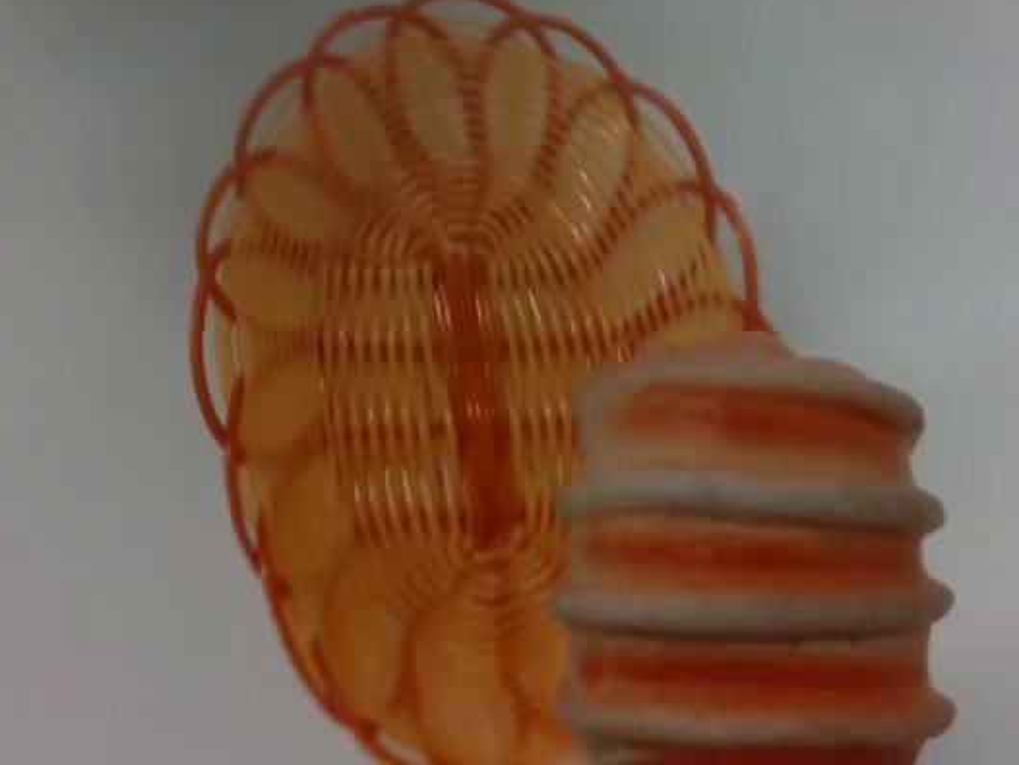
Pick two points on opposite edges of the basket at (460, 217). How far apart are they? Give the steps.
Actual size ≈ 19.1 cm
Opposite edges: (296, 668), (590, 38)
Size in the image = √((590 − 296)² + (668 − 38)²) = 695 px
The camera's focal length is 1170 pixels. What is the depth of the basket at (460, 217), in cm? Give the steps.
Distance from the camera = focal length × actual size / size in the image = 1170 × 19.1 / 695 = 32.2 cm
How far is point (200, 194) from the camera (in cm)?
31.6
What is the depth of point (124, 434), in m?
0.30
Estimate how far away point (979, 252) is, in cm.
34.1
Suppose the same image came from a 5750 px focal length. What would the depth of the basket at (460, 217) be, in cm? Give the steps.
Distance from the camera = focal length × actual size / size in the image = 5750 × 19.1 / 695 = 158.0 cm
